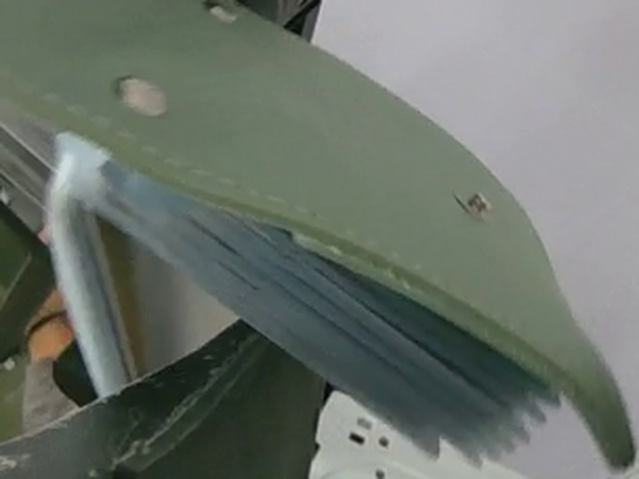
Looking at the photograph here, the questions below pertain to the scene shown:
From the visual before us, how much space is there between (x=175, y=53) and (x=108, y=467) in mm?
86

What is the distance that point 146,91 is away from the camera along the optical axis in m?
0.136

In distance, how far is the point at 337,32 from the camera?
711 millimetres

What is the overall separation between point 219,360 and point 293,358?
0.024m

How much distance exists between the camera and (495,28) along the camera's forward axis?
0.675m

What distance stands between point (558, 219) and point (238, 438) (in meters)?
0.658

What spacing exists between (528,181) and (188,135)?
61.9 cm

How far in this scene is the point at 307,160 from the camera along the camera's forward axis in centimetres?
14.4

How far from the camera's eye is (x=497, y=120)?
70.5 centimetres

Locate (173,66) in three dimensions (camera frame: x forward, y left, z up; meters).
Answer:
(0.147, 0.022, 0.027)

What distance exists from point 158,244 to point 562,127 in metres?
0.605

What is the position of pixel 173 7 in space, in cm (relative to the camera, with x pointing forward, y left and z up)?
(16.3, 2.4, 4.0)

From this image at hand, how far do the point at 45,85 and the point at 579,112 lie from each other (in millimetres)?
615

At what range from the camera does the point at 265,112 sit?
15.1 cm

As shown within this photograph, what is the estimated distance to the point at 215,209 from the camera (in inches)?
5.23

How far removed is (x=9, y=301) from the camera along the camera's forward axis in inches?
29.76

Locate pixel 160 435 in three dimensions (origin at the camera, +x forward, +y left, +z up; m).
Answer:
(0.089, 0.014, -0.018)

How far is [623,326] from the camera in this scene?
75.6cm
